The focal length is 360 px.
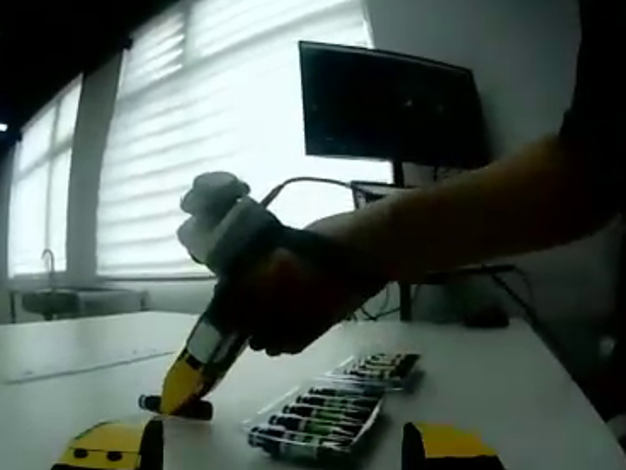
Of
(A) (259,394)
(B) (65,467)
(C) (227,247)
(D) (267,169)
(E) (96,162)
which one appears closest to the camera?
(B) (65,467)

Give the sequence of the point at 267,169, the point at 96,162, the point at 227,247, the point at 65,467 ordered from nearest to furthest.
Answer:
the point at 65,467 → the point at 227,247 → the point at 267,169 → the point at 96,162

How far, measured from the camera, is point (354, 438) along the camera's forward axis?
8.60 inches

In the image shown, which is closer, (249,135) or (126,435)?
(126,435)

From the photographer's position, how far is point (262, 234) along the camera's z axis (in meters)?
0.27

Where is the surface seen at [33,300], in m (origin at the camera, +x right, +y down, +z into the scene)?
(-1.616, 0.334, 1.604)

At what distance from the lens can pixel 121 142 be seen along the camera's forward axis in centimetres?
204.5

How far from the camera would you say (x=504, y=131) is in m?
1.08

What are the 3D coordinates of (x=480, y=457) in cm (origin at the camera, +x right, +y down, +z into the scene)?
(4.9, 5.9, 7.8)

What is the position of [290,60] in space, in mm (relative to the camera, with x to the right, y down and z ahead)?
(-88, -819, 1546)

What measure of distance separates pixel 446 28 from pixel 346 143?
710mm

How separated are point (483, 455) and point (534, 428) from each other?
211mm

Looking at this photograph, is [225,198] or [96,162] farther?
[96,162]

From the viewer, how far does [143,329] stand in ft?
2.58

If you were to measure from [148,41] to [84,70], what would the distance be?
917 millimetres

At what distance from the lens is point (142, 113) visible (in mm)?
1978

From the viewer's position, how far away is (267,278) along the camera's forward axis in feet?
0.82

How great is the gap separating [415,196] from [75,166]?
2.82m

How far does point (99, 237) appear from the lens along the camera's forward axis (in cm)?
206.3

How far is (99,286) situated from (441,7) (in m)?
2.42

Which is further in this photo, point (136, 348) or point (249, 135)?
point (249, 135)

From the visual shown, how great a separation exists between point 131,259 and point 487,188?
203.1 centimetres

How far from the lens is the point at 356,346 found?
2.030ft
